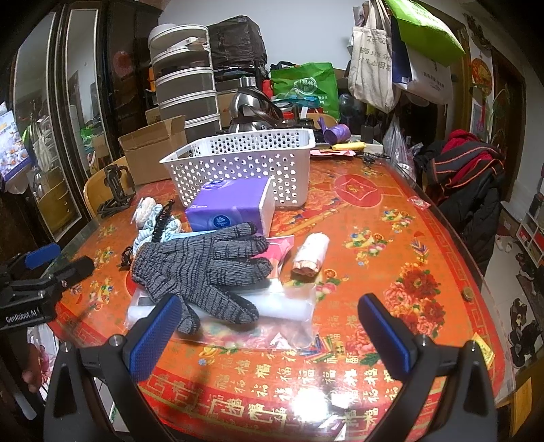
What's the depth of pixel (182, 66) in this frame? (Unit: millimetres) 568
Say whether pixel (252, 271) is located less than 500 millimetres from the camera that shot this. Yes.
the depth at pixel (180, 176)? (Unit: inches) 14.8
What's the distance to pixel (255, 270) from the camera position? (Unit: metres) 0.213
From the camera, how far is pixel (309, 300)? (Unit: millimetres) 202
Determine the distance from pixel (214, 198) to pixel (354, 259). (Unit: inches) 8.8
